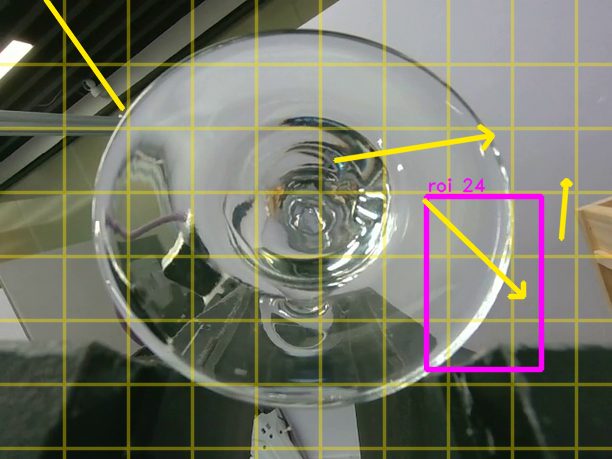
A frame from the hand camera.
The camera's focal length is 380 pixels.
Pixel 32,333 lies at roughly one hundred seventy-seven centimetres from the camera.
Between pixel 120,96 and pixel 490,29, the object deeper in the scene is pixel 120,96.
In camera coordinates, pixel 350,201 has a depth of eleven centimetres.
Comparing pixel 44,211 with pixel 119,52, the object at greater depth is pixel 44,211.
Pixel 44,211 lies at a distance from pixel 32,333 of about one hundred fifty-seven centimetres.
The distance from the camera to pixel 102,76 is two hundred sixty-one centimetres.
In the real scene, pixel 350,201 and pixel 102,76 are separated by three hundred ten centimetres, point to point.
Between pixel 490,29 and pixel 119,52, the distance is two hundred fifty-seven centimetres.
